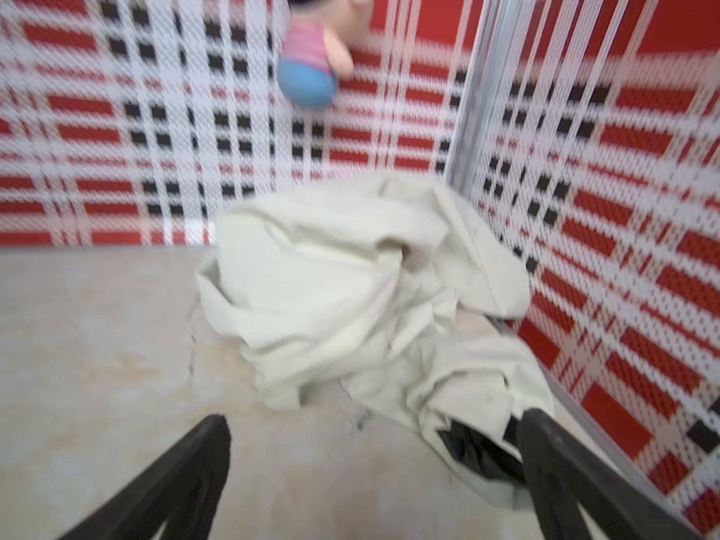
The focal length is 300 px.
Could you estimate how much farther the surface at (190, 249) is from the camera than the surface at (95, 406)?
about 24.6cm
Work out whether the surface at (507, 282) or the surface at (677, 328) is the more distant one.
the surface at (507, 282)
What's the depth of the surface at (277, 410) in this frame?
about 25.8cm
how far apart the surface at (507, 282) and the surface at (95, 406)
about 46.3cm
